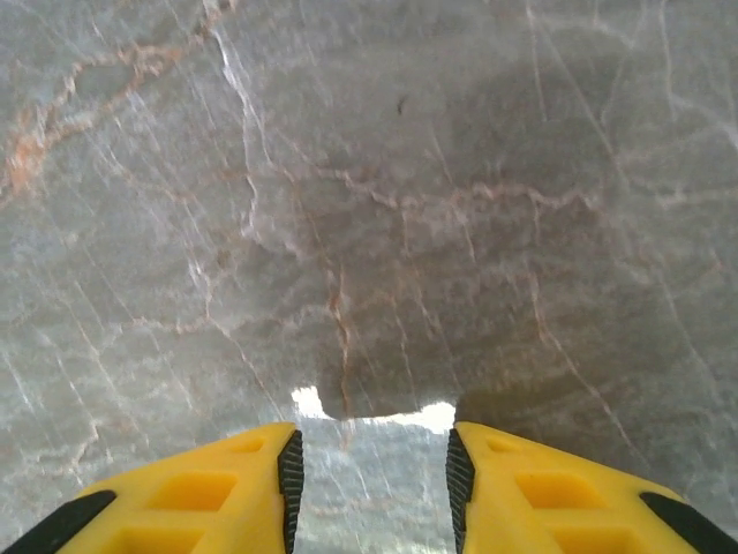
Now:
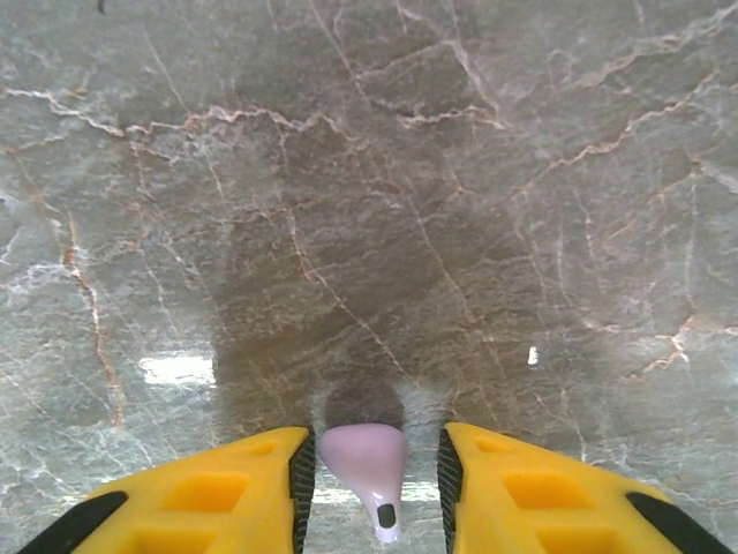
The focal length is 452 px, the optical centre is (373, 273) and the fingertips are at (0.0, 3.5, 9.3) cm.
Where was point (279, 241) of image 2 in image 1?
[520, 305]
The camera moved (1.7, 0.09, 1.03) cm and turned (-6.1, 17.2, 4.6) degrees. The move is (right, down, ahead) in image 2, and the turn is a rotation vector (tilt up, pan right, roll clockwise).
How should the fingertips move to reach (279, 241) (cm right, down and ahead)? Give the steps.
Match in image 1: (520, 305)
Lens distortion: small
Corrected for the turn = (520, 305) rotated by (6.1, -17.2, -4.6) degrees = (379, 250)
Disparity in x = 379 - 279 = 100 px
Pixels from centre = 379 - 373 = 6 px
Depth = (focal length * move right - pixels from centre * move ahead) / disparity = (452 * 1.7 - 6 * 1.03) / 100 = (768.4 - 6.18) / 100 = 762.22 / 100 = 7.6 cm
Right of the camera = (x - centre x) * depth / focal length = (279 - 373) * 7.6 / 452 = -1.6 cm
Down from the camera = (y - centre y) * depth / focal length = (241 - 273) * 7.6 / 452 = -0.5 cm
Offset = (right, down, depth) - fingertips = (-1.6, -0.5, 7.6) - (0.0, 3.5, 9.3) = (-1.6, -4.0, -1.7) cm
Is that point where the fingertips would close? no
